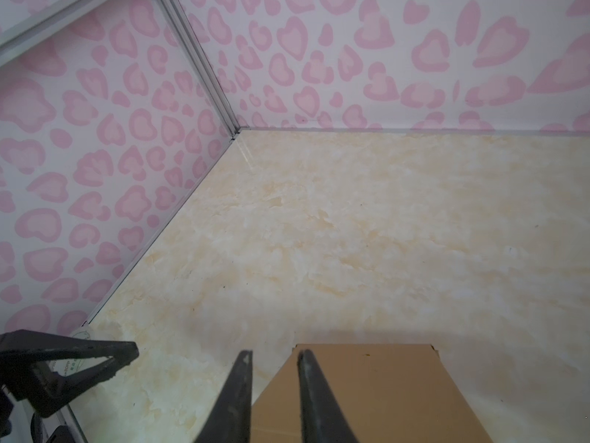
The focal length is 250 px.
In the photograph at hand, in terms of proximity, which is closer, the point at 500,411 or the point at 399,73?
the point at 500,411

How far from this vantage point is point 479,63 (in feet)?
1.39

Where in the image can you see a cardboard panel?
[373, 391]

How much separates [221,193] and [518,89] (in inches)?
22.88

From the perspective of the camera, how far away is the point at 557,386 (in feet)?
0.86

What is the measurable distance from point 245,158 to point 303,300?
16.30 inches

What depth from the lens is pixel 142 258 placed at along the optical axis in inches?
21.99

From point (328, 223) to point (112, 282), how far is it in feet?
1.87

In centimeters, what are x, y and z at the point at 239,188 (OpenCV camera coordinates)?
(-13.6, -7.6, 59.4)

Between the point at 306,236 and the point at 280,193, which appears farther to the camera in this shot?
the point at 280,193

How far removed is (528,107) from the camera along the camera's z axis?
0.44 metres

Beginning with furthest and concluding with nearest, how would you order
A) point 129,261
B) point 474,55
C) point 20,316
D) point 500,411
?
point 129,261, point 20,316, point 474,55, point 500,411

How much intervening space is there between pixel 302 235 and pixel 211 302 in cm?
20.0

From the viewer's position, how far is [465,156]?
1.476 ft

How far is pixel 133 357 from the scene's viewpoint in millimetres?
185

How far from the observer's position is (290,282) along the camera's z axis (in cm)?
41.1

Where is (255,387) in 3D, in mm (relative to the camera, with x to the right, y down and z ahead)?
(-55, 213, 334)

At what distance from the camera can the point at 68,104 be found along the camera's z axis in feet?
1.53
